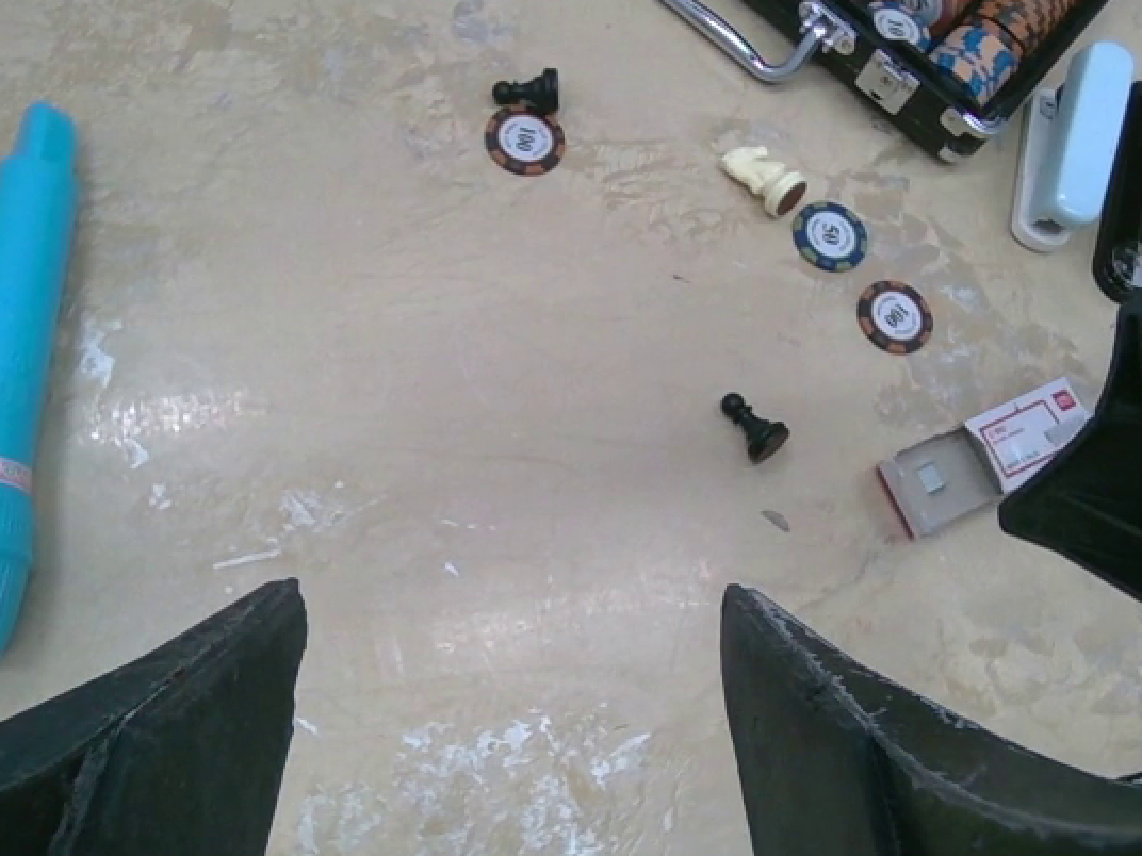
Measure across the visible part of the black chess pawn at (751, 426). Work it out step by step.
True size ~ 3.4 cm
Opposite edges: (723, 398), (776, 451)
Apparent size = sqrt((776 - 723)**2 + (451 - 398)**2) = 75 px
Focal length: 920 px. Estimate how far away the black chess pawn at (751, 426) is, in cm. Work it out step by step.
Distance = focal length * true size / apparent size = 920 * 3.4 / 75 = 41.7 cm
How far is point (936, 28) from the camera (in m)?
0.489
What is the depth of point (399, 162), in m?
0.434
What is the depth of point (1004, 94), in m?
0.478
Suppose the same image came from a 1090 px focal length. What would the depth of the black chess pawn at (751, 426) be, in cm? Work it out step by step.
Distance = focal length * true size / apparent size = 1090 * 3.4 / 75 = 49.4 cm
